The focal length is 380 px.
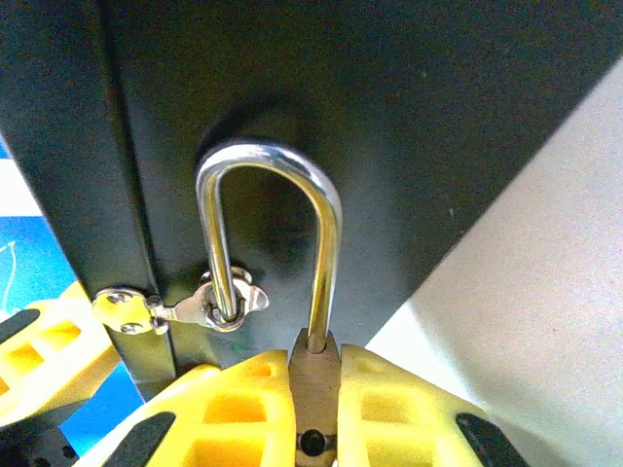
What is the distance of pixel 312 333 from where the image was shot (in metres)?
0.082

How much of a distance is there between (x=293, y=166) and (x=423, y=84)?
0.072ft

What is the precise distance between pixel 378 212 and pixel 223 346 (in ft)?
0.241

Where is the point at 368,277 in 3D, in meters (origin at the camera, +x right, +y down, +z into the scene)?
(0.015, 0.011, 0.096)

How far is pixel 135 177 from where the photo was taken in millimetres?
65

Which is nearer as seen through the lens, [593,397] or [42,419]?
[593,397]

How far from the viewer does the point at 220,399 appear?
71mm

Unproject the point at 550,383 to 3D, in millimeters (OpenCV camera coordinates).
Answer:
(44, 27, 69)

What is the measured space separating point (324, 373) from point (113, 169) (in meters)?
0.055

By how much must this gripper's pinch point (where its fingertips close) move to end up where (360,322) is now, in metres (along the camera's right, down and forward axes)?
(0.014, -0.006, 0.023)

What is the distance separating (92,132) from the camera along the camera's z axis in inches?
2.26

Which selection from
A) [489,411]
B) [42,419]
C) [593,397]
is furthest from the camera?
[42,419]

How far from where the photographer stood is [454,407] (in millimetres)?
65

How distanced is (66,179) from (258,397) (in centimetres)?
5.1

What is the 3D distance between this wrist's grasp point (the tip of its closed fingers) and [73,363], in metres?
0.091

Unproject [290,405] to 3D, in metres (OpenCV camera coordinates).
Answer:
(-0.003, 0.030, 0.067)

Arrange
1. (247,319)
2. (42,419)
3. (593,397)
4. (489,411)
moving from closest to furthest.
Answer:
(593,397), (489,411), (247,319), (42,419)

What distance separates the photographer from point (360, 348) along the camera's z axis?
0.294ft

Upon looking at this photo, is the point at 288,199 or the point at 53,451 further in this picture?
the point at 53,451

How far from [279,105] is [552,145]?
0.151ft

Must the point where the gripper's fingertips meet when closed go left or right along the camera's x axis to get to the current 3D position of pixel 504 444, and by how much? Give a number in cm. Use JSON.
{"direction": "right", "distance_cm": 2.8}

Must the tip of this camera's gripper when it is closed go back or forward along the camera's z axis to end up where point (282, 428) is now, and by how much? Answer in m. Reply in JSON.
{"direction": "back", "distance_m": 0.034}

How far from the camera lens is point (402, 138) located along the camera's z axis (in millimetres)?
61

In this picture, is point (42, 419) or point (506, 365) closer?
point (506, 365)

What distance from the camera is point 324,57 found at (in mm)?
50

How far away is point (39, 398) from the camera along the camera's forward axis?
0.413 feet

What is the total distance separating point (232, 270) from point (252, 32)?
0.050 metres
